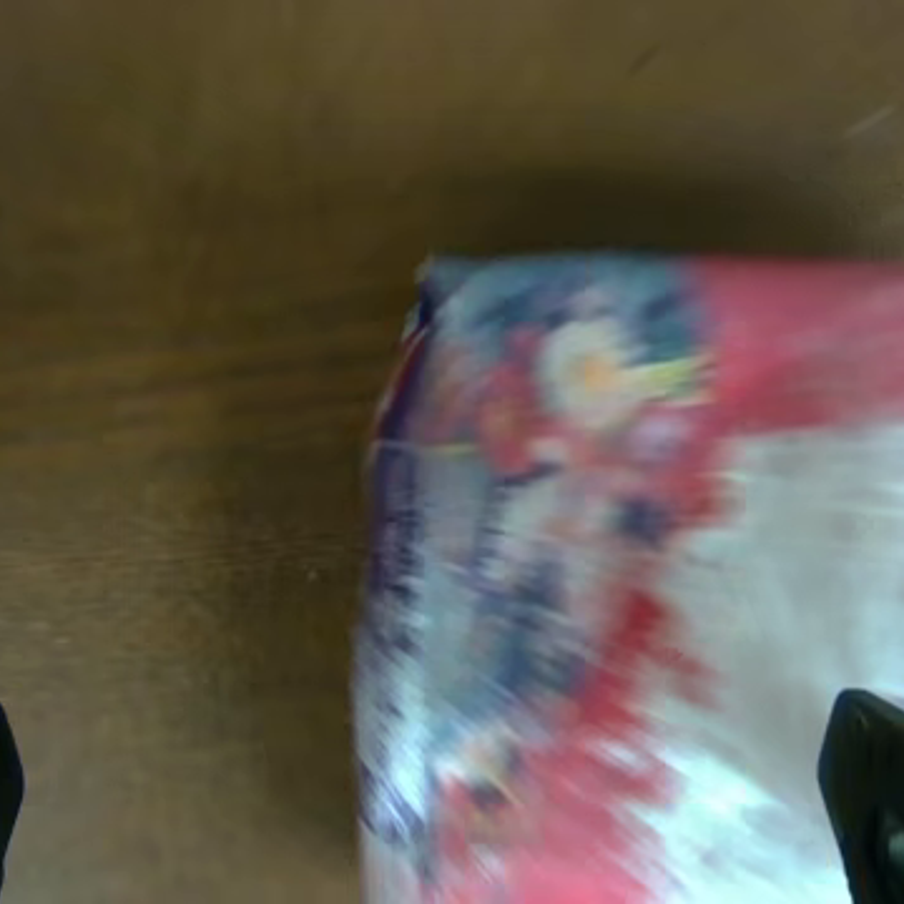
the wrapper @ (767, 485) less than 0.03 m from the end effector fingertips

no

